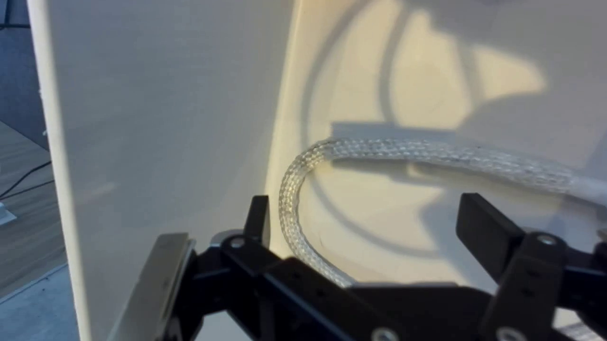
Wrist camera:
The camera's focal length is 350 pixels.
So is pixel 124,108 further from the camera than 7 cm, would you say?
A: Yes
B: No
Answer: A
Farther one, pixel 319,294 or pixel 321,27?
A: pixel 321,27
B: pixel 319,294
Answer: A
Camera-to-pixel 428,58 range?
A: 12 cm
B: 64 cm
C: 36 cm
D: 21 cm
Answer: D
What's the as-the-crow-flies distance from pixel 321,27 to pixel 110,93?
A: 8 cm
B: 14 cm
Answer: B
Of pixel 129,53 and pixel 489,198, is the latter farther from the camera?
A: No
B: Yes
Answer: B
Are the camera and pixel 110,93 separated by more than 8 cm?
A: No
B: Yes
Answer: B
I want to know how far pixel 489,198 is from pixel 129,53.
A: 45 cm
B: 10 cm
C: 4 cm
D: 21 cm
Answer: D
